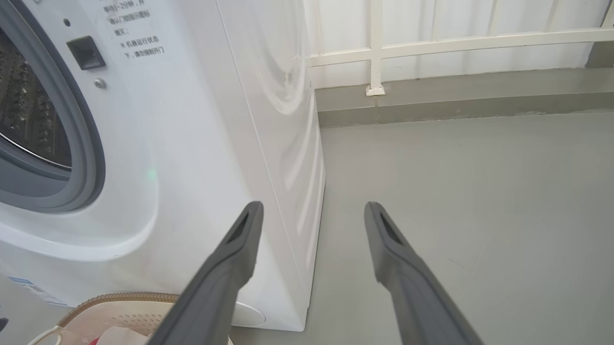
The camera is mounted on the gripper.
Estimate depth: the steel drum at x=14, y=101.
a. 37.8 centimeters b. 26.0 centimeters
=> b
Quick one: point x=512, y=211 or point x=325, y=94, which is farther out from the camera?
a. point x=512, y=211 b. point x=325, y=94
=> b
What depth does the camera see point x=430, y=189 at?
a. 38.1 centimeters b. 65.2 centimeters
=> b
